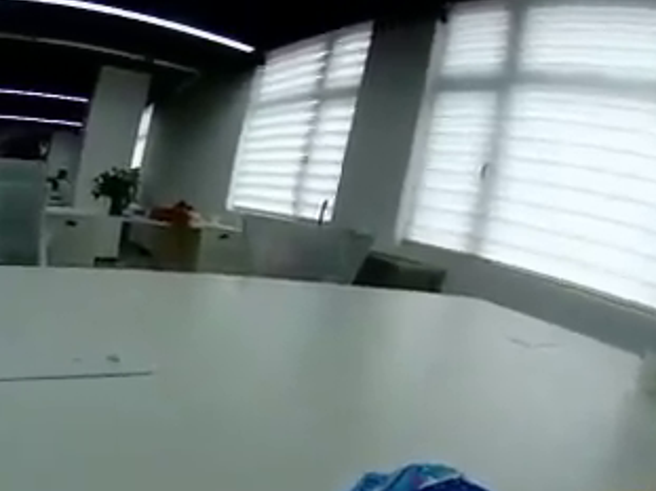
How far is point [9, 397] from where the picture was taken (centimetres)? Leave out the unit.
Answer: 25
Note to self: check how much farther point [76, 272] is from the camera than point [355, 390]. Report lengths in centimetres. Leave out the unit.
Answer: 26
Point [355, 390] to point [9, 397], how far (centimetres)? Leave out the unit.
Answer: 30
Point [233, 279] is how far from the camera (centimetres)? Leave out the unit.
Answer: 78
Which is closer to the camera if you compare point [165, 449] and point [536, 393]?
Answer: point [165, 449]
